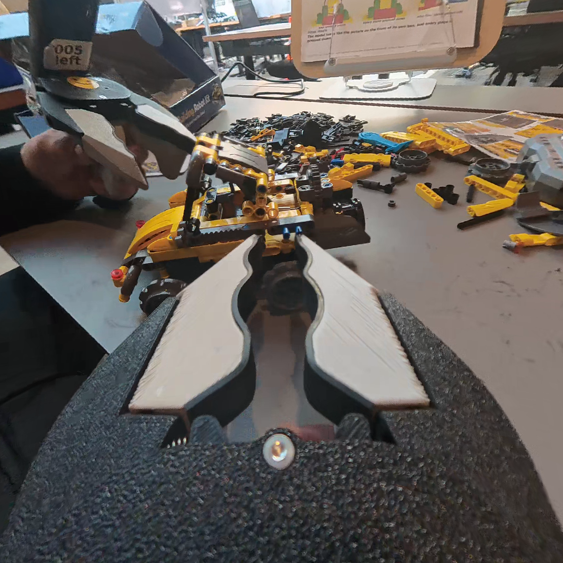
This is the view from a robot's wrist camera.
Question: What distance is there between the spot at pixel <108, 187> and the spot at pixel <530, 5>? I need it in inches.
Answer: 71.2in.

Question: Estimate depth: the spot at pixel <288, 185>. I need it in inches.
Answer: 8.0in.

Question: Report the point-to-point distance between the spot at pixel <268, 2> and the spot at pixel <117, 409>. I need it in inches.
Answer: 208.1in.

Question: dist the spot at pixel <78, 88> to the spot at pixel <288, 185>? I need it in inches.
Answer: 8.8in.

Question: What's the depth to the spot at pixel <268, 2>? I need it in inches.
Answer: 146.1in.

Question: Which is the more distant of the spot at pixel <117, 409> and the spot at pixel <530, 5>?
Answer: The spot at pixel <530, 5>.

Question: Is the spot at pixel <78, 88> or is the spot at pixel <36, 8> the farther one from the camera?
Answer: The spot at pixel <78, 88>.

